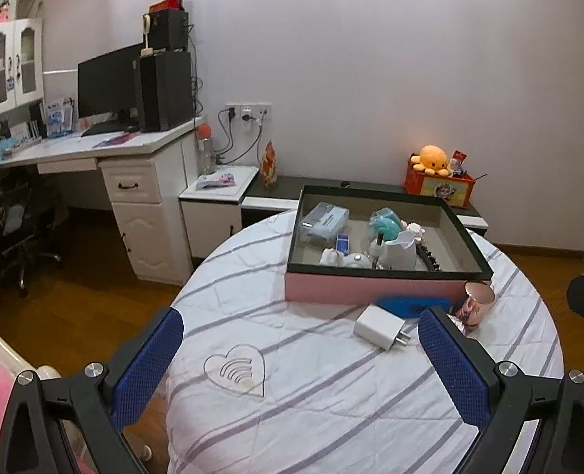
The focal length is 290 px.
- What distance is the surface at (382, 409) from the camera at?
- 23 cm
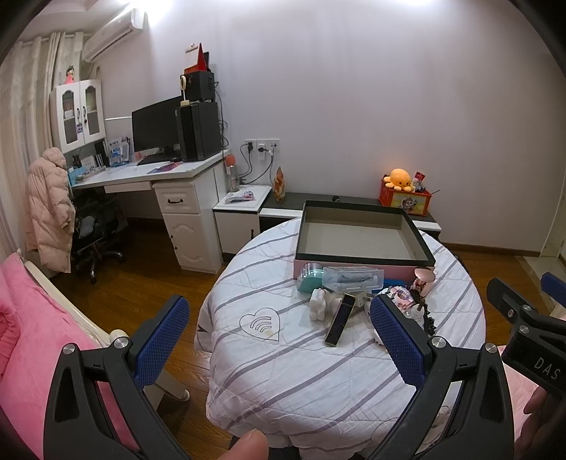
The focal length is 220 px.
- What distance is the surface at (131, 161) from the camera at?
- 164 cm
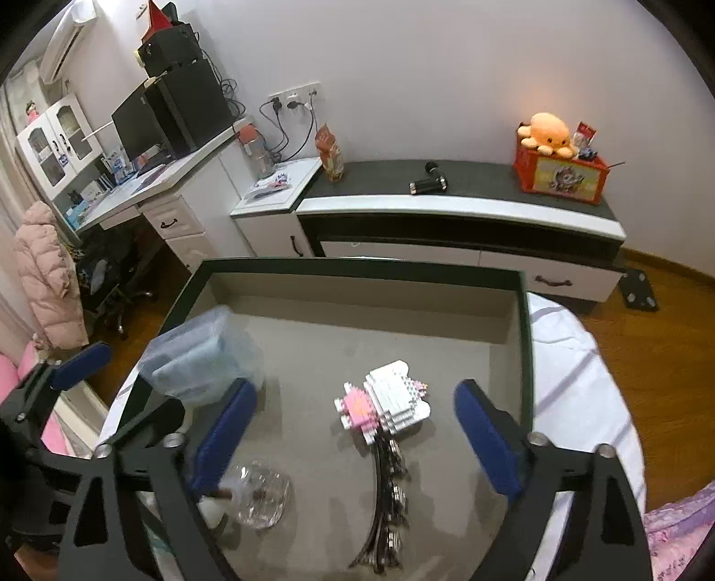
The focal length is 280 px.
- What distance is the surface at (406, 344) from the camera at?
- 21 cm
